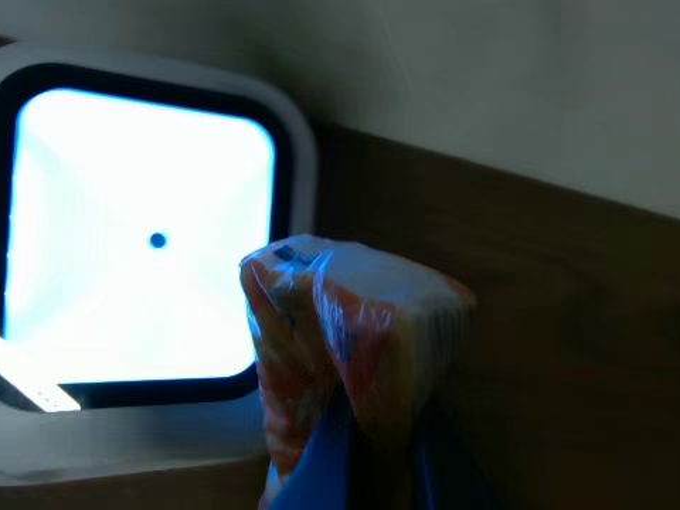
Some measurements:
> What's the range from the camera to the spot at [394, 378]? Answer in a sentence.
From the lens, the spot at [394, 378] is about 7.8 cm away.
> Kindly provide the distance between the spot at [394, 378] and the spot at [581, 325]. Answer in a sentence.
Measured point to point, the spot at [394, 378] and the spot at [581, 325] are 23.5 cm apart.
> Verify: the spot at [333, 61] has smaller depth from the camera than the spot at [438, 152].
Yes
> Distance between the spot at [438, 152] and the spot at [629, 306] please
Answer in a sentence.
As the crow flies, the spot at [438, 152] to the spot at [629, 306] is 16.5 cm.
> Which is the more distant of the spot at [264, 221] and the spot at [629, 306]? Answer in a sentence.
Of the two, the spot at [264, 221] and the spot at [629, 306], the farther is the spot at [629, 306].
